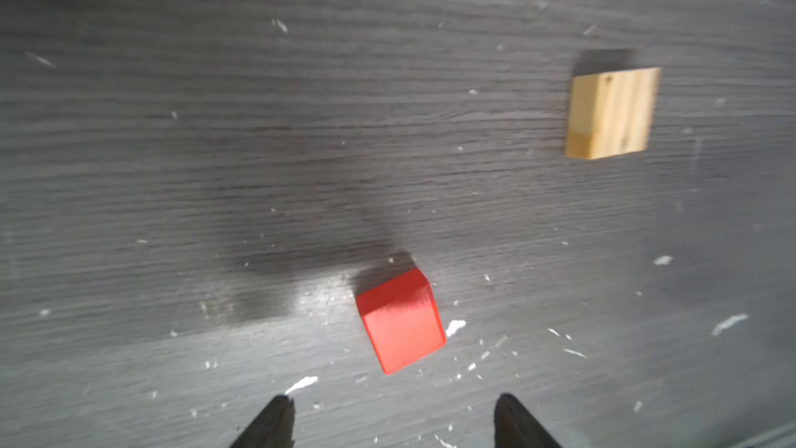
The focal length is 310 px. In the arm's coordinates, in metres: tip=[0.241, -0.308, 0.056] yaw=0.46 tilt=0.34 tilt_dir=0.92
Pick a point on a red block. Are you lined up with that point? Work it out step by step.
Red block: at (401, 321)
Spot straight below the gripper: (355, 336)
Offset right in the picture: about 0.015 m
Offset up in the picture: about 0.013 m
Picture right, in the arm's axes = (cos(yaw), sin(yaw)) = (cos(0.46), sin(0.46)) = (0.896, 0.444)
Picture up, in the arm's axes = (-sin(yaw), cos(yaw)) = (-0.444, 0.896)
Move = offset right * picture right + offset up * picture up = 0.015 * (0.896, 0.444) + 0.013 * (-0.444, 0.896) = (0.008, 0.018) m
Goal = tip + move = (0.241, -0.308) + (0.008, 0.018) = (0.249, -0.290) m
Length of the move = sqrt(0.008^2 + 0.018^2) = 0.01970 m
Lined up (within 0.02 m)? 0.01970 < 0.02, so yes
